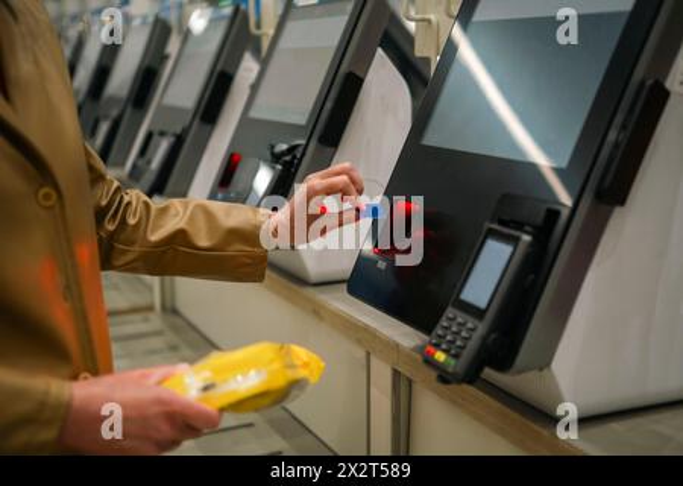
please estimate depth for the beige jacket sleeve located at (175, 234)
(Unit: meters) 1.79 m.
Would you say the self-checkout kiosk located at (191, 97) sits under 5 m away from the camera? Yes.
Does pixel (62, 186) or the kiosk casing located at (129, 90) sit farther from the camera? The kiosk casing located at (129, 90).
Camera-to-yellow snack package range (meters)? 1.43 m.
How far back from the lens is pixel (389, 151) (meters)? 2.14 m.
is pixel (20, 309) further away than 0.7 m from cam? Yes.
